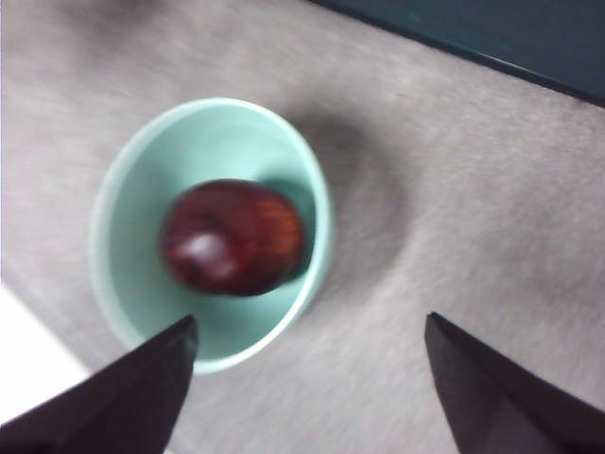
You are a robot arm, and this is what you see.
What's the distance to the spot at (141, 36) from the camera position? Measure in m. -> Estimated at 0.297 meters.
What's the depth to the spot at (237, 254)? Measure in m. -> I'd say 0.182 meters.
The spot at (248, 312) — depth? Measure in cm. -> 21.5 centimeters or so.
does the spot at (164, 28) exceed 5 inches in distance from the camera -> yes
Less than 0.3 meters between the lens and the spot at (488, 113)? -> yes
